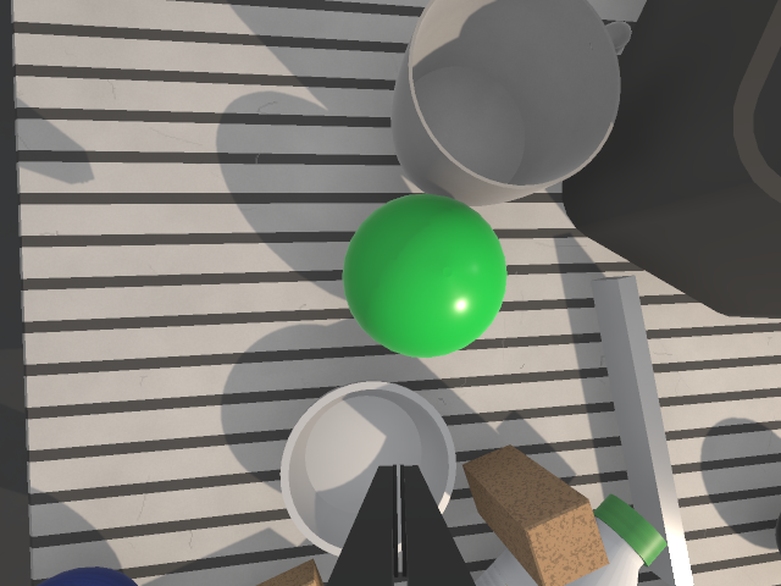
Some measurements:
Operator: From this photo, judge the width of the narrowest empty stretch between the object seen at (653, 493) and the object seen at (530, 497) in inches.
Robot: 2.3
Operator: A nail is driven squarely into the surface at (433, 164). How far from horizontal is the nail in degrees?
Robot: 1
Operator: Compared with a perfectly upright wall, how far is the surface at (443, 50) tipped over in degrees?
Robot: 10
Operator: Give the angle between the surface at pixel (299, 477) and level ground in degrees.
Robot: 66
